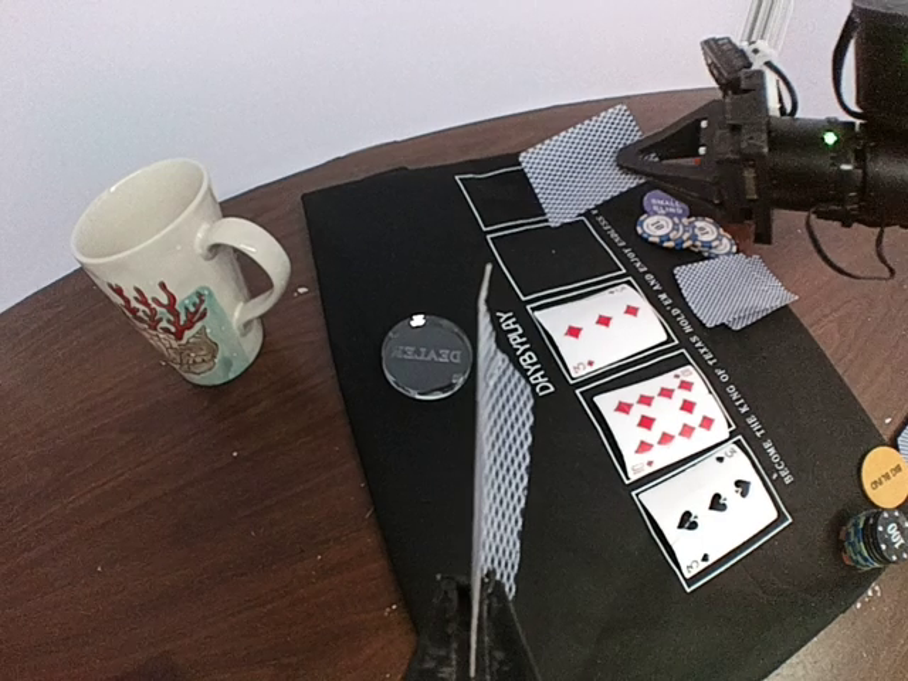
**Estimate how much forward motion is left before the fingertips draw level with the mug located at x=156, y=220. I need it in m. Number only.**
0.205

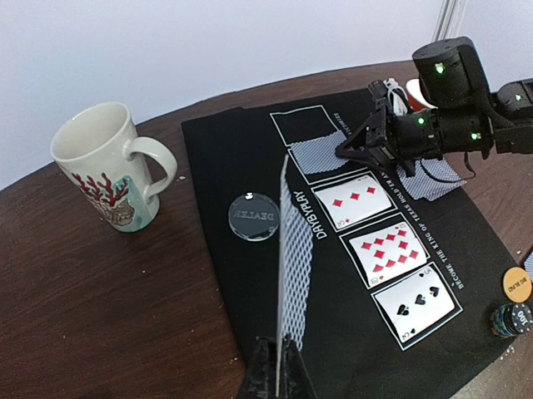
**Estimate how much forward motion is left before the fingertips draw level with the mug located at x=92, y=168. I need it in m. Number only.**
0.147

